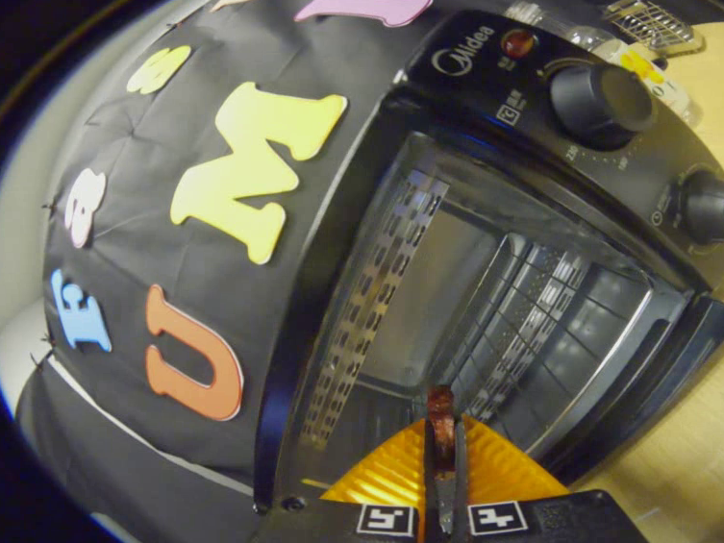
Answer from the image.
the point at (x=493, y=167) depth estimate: 9.2 centimetres
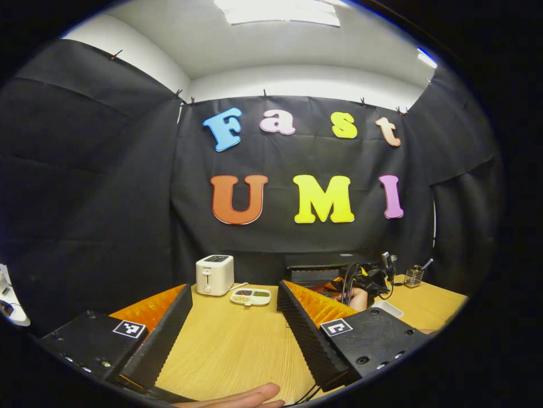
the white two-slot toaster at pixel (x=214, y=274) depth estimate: 57.9 centimetres
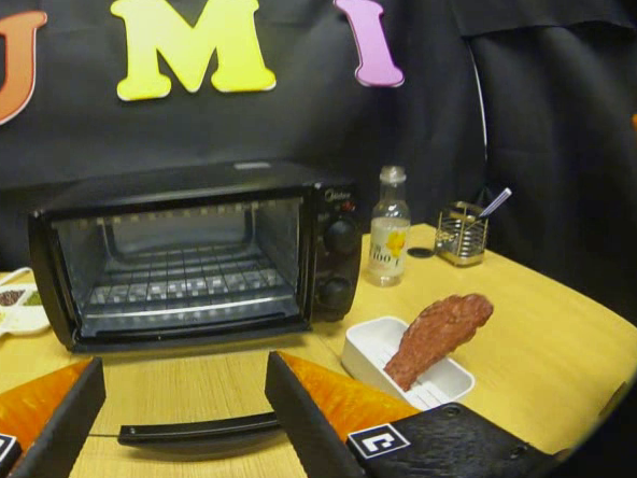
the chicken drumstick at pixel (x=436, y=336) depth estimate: 27.2 centimetres
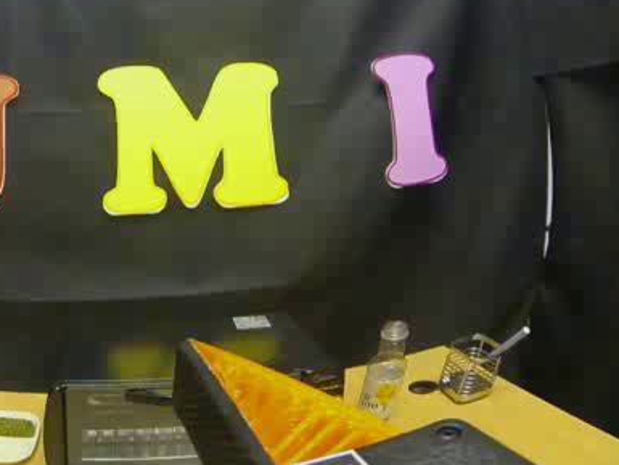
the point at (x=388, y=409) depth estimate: 66.8 centimetres
